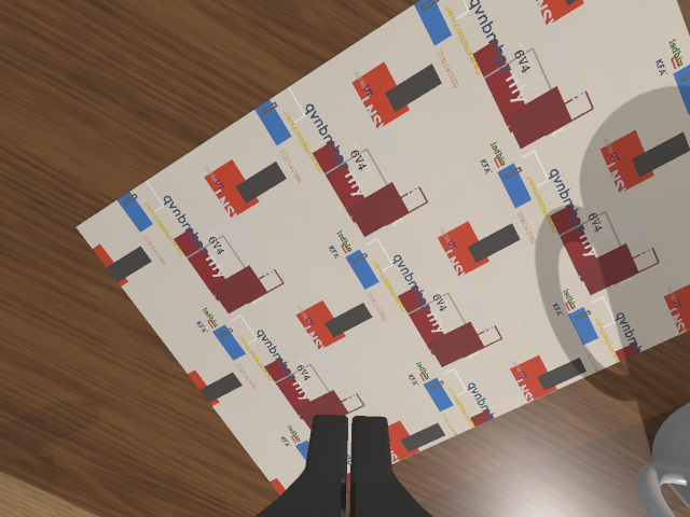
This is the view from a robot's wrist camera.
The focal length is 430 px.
Moving forward 6.8cm along where it's aimed, does the hand stay short of the sheet of paper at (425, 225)? Write 1 for yes and 0 for no.

1

What lateral offset do the fingertips have to make up to be aligned with the sheet of paper?

Roughly 3.6cm to the right.

how do i move the hand so it points straight at the point at (510, 137), left/right and up/down

I'd say 7.4cm to the right and 8.2cm up.

For the fingers to point straight at the point at (374, 60), how much horizontal and vertical travel is needed?

0.9cm to the right and 11.5cm up, then it's aligned.

in my own camera frame should I move up or down so I'm pointing straight at the sheet of paper

Move the hand up.

gripper has to go left to reach the point at (429, 248)? Write 1 for yes and 0 for no.

0

Determine the axial distance between the fingertips and the point at (374, 60).

Close to 11.0cm.

